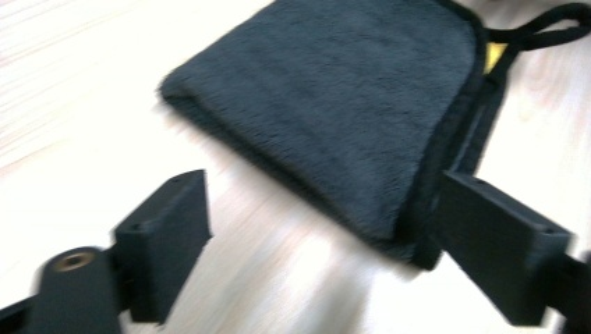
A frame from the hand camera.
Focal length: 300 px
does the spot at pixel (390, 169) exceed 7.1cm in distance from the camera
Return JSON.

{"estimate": true}

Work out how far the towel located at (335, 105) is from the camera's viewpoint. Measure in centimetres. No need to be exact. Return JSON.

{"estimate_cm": 17}

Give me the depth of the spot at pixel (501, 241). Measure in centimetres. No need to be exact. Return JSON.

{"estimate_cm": 7}

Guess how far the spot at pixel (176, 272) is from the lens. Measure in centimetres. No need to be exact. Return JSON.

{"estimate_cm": 7}

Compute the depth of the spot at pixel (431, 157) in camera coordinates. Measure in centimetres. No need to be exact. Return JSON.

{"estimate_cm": 15}

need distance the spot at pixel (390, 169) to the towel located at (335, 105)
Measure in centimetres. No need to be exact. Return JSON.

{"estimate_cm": 5}

